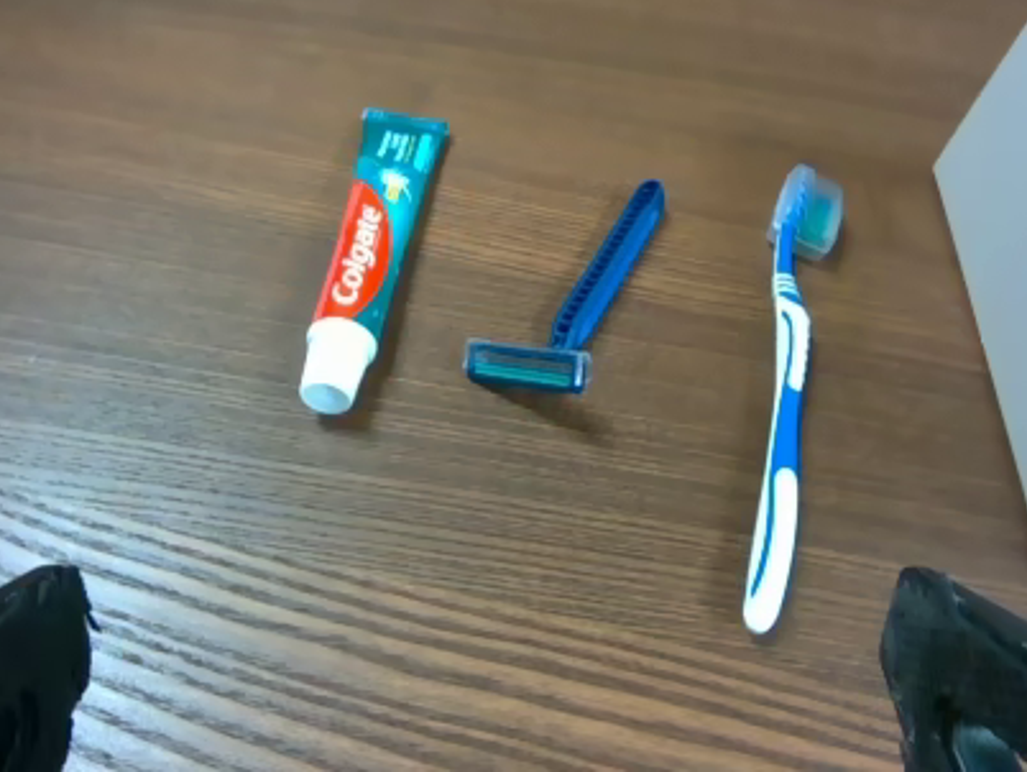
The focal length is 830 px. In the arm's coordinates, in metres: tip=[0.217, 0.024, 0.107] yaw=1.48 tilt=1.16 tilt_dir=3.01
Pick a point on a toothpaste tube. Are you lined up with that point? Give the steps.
Toothpaste tube: pixel (366, 256)
Spot straight below the gripper: below the picture
Offset right in the picture ≈ -0.032 m
Offset up in the picture ≈ 0.154 m
Picture right, in the arm's axes = (cos(yaw), sin(yaw)) = (cos(1.48), sin(1.48)) = (0.091, 0.996)
Picture up, in the arm's axes = (-sin(yaw), cos(yaw)) = (-0.996, 0.091)
Move = offset right · picture right + offset up · picture up = -0.032 · (0.091, 0.996) + 0.154 · (-0.996, 0.091) = (-0.156, -0.018) m
Target = tip + move = (0.217, 0.024) + (-0.156, -0.018) = (0.061, 0.006) m
Length of the move = √((-0.156)² + (-0.018)²) = 0.157 m
Lined up (within 0.02 m)? 0.157 ≥ 0.02, so no
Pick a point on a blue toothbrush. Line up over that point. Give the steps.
Blue toothbrush: pixel (785, 402)
Spot straight below the gripper: below the picture
Offset right in the picture ≈ 0.101 m
Offset up in the picture ≈ 0.111 m
Picture right, in the arm's axes = (cos(yaw), sin(yaw)) = (cos(1.48), sin(1.48)) = (0.091, 0.996)
Picture up, in the arm's axes = (-sin(yaw), cos(yaw)) = (-0.996, 0.091)
Move = offset right · picture right + offset up · picture up = 0.101 · (0.091, 0.996) + 0.111 · (-0.996, 0.091) = (-0.101, 0.111) m
Target = tip + move = (0.217, 0.024) + (-0.101, 0.111) = (0.116, 0.135) m
Length of the move = √((-0.101)² + 0.111²) = 0.150 m
Lined up before the move (within 0.02 m)? 0.150 ≥ 0.02, so no
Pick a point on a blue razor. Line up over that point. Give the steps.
Blue razor: pixel (581, 313)
Spot straight below the gripper: below the picture
Offset right in the picture ≈ 0.040 m
Offset up in the picture ≈ 0.145 m
Picture right, in the arm's axes = (cos(yaw), sin(yaw)) = (cos(1.48), sin(1.48)) = (0.091, 0.996)
Picture up, in the arm's axes = (-sin(yaw), cos(yaw)) = (-0.996, 0.091)
Move = offset right · picture right + offset up · picture up = 0.040 · (0.091, 0.996) + 0.145 · (-0.996, 0.091) = (-0.141, 0.053) m
Target = tip + move = (0.217, 0.024) + (-0.141, 0.053) = (0.076, 0.077) m
Length of the move = √((-0.141)² + 0.053²) = 0.151 m
Lined up before the move (within 0.02 m)? 0.151 ≥ 0.02, so no
